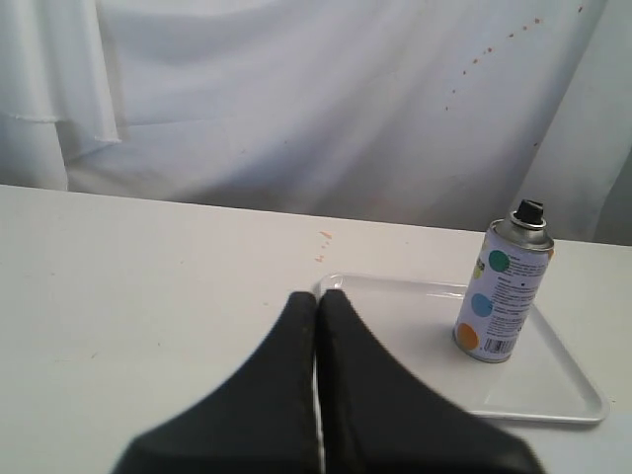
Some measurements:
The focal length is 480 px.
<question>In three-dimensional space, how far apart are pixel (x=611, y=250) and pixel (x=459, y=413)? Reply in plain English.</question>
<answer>The distance is about 33.8 in.</answer>
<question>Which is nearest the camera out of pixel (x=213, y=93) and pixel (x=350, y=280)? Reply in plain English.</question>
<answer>Pixel (x=350, y=280) is closer to the camera.</answer>
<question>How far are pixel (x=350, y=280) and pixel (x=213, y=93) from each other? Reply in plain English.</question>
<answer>About 17.5 in.</answer>
